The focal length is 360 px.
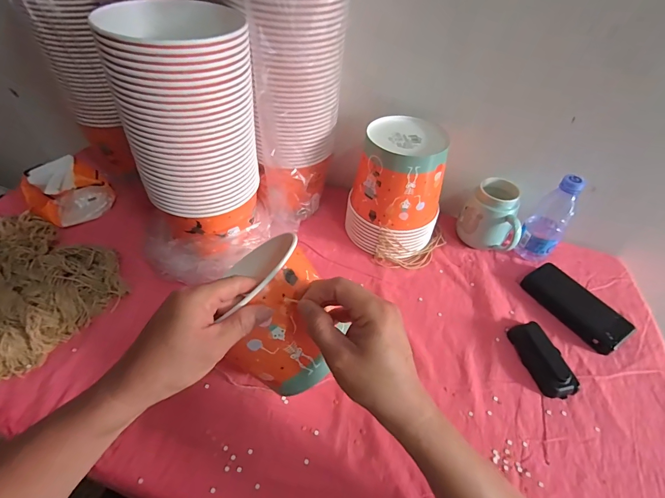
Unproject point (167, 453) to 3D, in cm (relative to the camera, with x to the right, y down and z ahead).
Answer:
(-19.4, 24.1, 41.9)

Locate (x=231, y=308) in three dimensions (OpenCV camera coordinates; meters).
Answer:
(-0.099, 0.058, 0.348)

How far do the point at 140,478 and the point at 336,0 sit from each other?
61.0cm

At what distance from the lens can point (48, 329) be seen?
19.28 inches

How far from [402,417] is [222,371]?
28.3 cm

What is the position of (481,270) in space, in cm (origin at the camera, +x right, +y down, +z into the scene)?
(26.2, 3.7, 62.4)

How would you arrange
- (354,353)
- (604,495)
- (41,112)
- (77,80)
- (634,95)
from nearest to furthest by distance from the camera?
1. (354,353)
2. (604,495)
3. (634,95)
4. (77,80)
5. (41,112)

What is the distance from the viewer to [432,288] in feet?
1.975

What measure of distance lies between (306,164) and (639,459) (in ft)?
1.975

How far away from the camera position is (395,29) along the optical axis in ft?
1.773

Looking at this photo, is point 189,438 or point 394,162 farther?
point 394,162

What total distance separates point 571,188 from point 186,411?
0.650 m

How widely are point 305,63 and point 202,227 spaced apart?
270 mm

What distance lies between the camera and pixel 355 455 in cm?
42.7

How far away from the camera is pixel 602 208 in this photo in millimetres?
725

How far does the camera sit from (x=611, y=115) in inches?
20.97

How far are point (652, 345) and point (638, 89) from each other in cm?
38.1

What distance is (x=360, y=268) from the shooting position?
62.2cm

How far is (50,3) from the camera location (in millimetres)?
516

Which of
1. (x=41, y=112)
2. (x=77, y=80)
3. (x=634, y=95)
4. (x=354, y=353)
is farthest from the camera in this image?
(x=41, y=112)

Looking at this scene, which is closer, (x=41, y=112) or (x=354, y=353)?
(x=354, y=353)

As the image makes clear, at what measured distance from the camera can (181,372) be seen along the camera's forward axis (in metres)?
0.302
